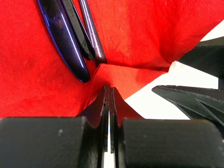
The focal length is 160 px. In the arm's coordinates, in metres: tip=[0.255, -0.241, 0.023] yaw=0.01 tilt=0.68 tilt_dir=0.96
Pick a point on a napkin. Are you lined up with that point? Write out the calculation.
Napkin: at (164, 19)
Where the gripper would land, going straight down: (105, 88)
Error right in the picture ≈ 0.055 m
Error up in the picture ≈ 0.065 m
Picture right, in the arm's axes = (cos(yaw), sin(yaw)) = (cos(0.01), sin(0.01)) = (1.000, 0.010)
Picture up, in the arm's axes = (-sin(yaw), cos(yaw)) = (-0.010, 1.000)
Move = error right × picture right + error up × picture up = 0.055 × (1.000, 0.010) + 0.065 × (-0.010, 1.000) = (0.054, 0.066) m
New position = tip + move = (0.255, -0.241) + (0.054, 0.066) = (0.309, -0.175) m
Distance to move = √(0.054² + 0.066²) = 0.085 m
Lined up (within 0.02 m)? 0.085 ≥ 0.02, so no
